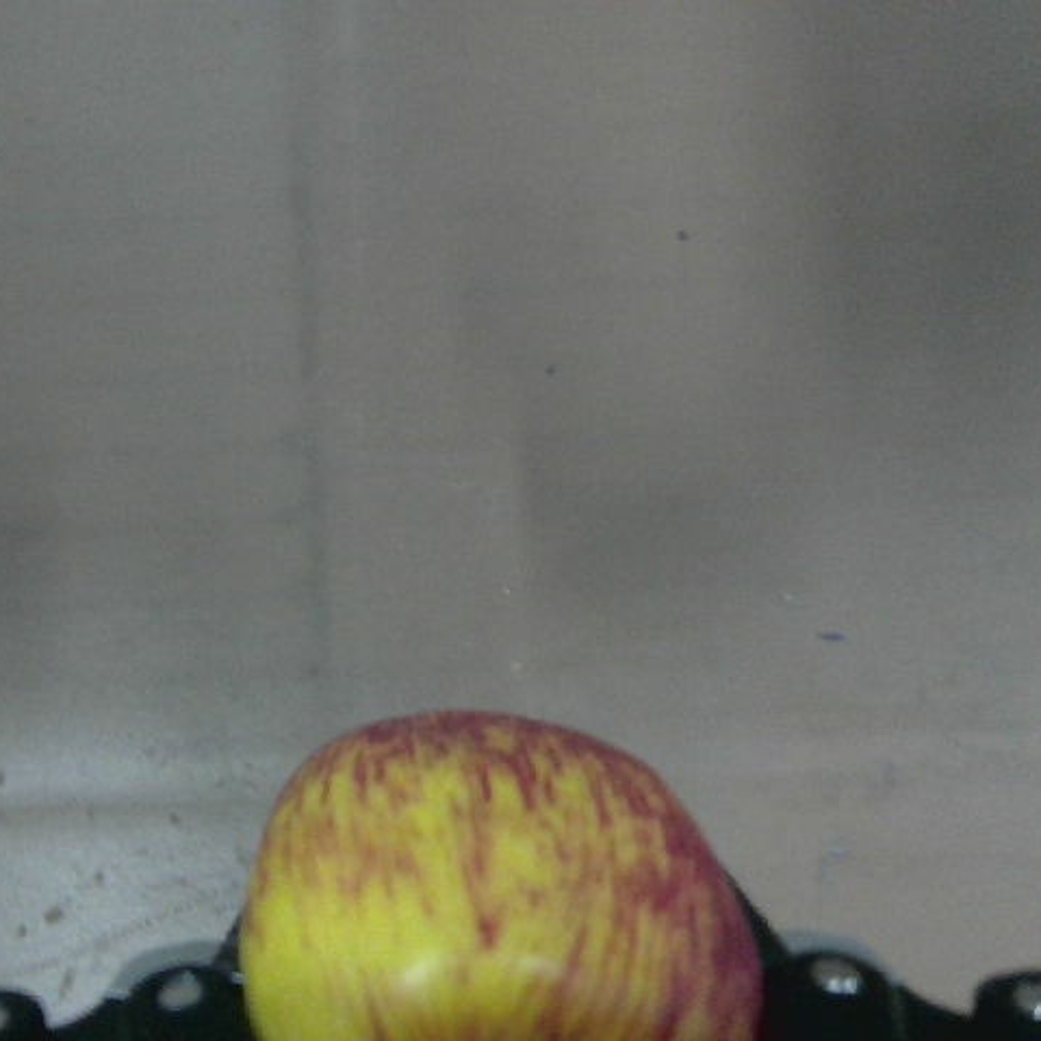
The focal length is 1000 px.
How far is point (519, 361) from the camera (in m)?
0.252
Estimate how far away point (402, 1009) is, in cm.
10.1
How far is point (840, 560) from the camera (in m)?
0.256
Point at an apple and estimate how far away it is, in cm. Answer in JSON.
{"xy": [476, 877], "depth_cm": 10.5}
